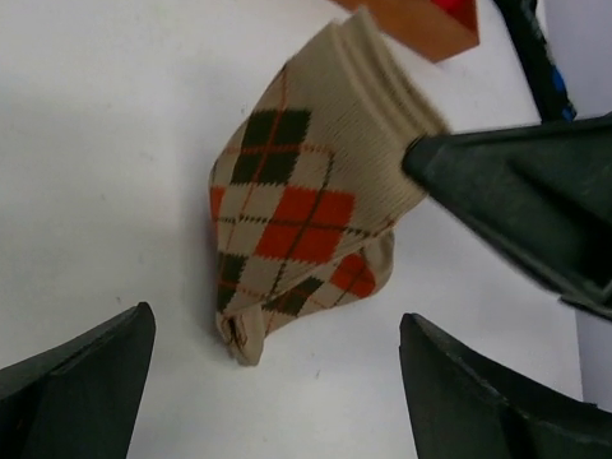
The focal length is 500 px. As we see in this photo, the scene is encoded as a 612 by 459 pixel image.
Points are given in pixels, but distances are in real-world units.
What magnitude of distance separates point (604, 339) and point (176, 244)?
0.685m

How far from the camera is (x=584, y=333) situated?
731 mm

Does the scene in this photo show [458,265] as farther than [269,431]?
Yes

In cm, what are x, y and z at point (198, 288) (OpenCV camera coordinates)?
(-6.0, 3.3, 27.6)

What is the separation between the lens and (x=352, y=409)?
13.85 inches

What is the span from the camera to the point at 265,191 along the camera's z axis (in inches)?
8.19

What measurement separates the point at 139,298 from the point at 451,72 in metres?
0.418

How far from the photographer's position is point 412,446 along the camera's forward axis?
0.397m

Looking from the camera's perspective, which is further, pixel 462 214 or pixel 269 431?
pixel 269 431

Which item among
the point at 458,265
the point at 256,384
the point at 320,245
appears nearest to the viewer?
the point at 320,245

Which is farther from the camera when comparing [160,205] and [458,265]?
[458,265]

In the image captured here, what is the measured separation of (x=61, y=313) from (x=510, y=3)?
0.651 m

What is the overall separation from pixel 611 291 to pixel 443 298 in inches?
12.03

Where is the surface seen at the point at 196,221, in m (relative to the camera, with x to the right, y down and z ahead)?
(-0.062, -0.004, 0.282)

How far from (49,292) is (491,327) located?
440 millimetres

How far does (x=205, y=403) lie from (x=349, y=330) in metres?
0.130

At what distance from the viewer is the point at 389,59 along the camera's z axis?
0.194 meters

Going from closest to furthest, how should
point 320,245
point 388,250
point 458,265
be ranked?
1. point 320,245
2. point 388,250
3. point 458,265

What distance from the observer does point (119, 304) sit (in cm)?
24.2

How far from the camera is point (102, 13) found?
259 mm

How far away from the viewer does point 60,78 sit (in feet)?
0.784

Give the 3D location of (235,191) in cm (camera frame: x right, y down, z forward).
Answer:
(-3.1, -1.6, 22.3)

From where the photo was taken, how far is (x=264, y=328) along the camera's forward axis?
292 mm
